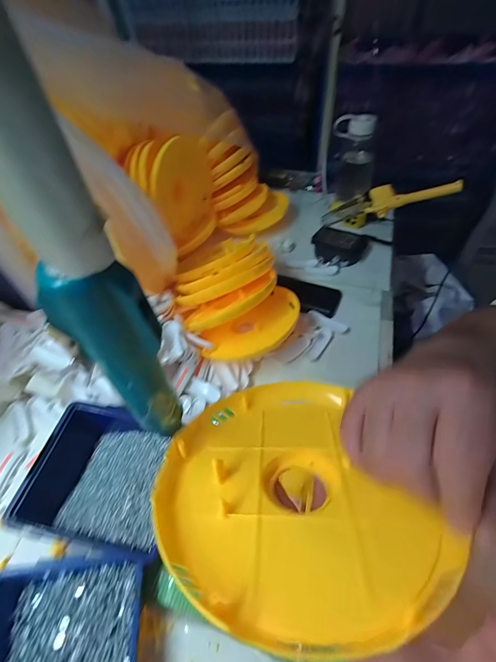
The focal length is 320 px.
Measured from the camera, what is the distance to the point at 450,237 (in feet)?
4.947

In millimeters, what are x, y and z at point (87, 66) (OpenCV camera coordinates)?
(-318, -524, 635)

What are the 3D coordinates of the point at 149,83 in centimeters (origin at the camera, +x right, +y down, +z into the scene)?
(-19.8, -49.7, 64.2)

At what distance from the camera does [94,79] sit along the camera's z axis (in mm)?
653

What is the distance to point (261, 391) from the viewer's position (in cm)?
29.6

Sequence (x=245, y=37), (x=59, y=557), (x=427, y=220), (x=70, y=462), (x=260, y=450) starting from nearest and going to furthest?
(x=260, y=450), (x=59, y=557), (x=70, y=462), (x=245, y=37), (x=427, y=220)

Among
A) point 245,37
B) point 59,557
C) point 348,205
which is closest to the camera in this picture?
point 59,557

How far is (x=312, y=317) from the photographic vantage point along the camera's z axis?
561 millimetres

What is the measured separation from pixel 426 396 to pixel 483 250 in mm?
1634

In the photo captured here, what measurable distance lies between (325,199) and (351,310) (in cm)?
37.4

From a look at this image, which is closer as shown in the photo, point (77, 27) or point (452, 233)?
point (77, 27)

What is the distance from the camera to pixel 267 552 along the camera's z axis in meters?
0.177

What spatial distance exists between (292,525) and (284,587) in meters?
0.031

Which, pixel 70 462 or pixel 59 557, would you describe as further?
pixel 70 462

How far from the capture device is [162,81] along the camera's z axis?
2.060 feet

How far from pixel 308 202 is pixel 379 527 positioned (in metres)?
0.798

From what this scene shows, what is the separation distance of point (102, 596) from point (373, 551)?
29.1 centimetres

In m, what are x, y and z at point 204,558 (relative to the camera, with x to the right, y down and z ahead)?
(-0.024, 0.125, 0.176)

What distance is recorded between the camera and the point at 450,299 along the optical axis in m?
0.913

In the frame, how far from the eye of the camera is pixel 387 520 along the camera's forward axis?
179 mm

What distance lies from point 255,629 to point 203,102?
2.549ft

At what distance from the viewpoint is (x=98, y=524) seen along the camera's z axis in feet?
1.144

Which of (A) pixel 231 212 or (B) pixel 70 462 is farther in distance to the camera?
(A) pixel 231 212
